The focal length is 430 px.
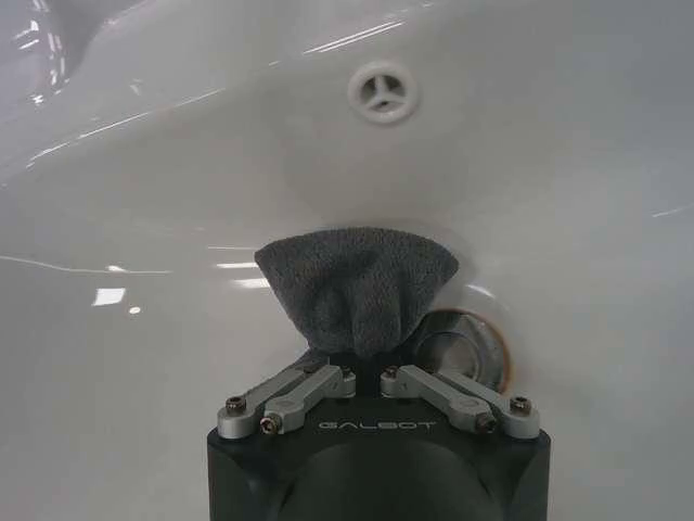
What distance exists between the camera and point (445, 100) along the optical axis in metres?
0.175

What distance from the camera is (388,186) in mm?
206

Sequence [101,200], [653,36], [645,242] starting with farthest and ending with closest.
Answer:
1. [101,200]
2. [645,242]
3. [653,36]

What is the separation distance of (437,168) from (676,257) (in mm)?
112

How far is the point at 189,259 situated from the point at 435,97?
0.164 metres

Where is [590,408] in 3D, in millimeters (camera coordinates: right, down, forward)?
(118, 69, 199)

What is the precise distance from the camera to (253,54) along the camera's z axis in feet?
0.592

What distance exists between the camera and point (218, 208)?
23.1 centimetres

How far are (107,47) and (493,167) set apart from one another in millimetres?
197

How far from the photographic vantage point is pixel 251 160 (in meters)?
0.206

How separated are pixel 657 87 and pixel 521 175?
5.7 cm

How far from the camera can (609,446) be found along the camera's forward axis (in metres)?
0.194

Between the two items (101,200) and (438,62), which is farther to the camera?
(101,200)

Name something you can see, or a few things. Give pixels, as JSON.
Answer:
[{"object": "drain", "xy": [468, 345]}, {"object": "towel", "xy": [357, 282]}]

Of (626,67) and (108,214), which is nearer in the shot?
(626,67)

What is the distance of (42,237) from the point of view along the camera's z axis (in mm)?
243

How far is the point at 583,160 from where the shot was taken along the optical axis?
0.182 meters

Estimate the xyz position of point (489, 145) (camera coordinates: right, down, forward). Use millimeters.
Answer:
(65, -52, 186)
